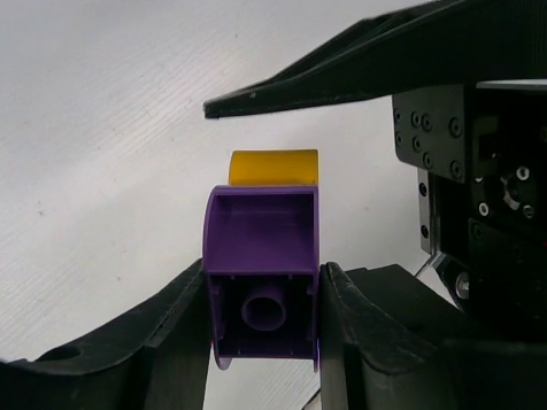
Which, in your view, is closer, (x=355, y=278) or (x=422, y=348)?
(x=422, y=348)

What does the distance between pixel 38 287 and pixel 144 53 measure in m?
0.182

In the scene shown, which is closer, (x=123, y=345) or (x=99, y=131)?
(x=123, y=345)

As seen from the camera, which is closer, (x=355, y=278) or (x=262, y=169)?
(x=262, y=169)

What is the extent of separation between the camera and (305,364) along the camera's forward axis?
39.2cm

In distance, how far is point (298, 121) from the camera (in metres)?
0.398

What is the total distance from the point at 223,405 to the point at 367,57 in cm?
31.0

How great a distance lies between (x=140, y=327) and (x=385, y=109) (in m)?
0.401

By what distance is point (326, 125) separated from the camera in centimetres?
41.2

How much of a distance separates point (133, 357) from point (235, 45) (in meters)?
0.338

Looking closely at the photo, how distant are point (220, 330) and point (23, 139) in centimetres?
23.3

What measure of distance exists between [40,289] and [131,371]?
10.56 inches

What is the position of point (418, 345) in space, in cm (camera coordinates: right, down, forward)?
(2.6, 2.5, 7.9)

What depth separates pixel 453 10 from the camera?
11.3 centimetres

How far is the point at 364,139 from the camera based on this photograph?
0.432 meters

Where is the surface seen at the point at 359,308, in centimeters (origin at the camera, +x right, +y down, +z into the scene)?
(1.9, 2.3, 10.0)

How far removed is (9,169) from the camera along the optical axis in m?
0.292

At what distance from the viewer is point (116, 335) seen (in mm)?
85

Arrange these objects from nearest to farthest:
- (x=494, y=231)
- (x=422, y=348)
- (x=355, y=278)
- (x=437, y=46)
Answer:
(x=422, y=348), (x=437, y=46), (x=494, y=231), (x=355, y=278)

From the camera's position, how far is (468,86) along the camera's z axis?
0.144 m

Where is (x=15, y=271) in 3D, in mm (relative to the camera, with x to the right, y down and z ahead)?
(-168, 43, 290)

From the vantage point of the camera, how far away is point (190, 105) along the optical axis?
0.351 meters

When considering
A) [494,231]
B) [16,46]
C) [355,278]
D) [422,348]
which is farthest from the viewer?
[16,46]
